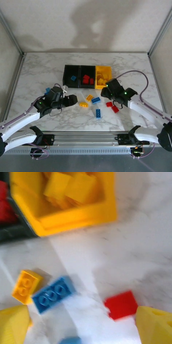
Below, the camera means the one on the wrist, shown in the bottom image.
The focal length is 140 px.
**What's the end-to-end length of the blue brick near 53,294?**
6.7 centimetres

**Depth to the blue brick near 53,294, please.**
21.6 centimetres

**Measure how far the red brick near 121,305 and the blue brick near 53,294 are from each other.**
10.0 centimetres

**Can I get the width of the blue brick near 53,294?**
3.0 centimetres

**How far away from the viewer does the red brick near 121,305 sit?**
19.3 centimetres

